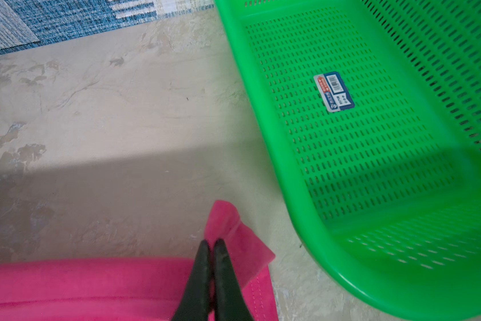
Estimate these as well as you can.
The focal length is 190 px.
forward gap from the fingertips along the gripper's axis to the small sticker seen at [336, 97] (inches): 7
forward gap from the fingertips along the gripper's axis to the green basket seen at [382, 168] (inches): 5
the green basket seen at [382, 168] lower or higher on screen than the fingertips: higher
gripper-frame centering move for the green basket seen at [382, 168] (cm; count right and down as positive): (+19, +3)
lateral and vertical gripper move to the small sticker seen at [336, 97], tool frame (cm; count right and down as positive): (+16, -3)
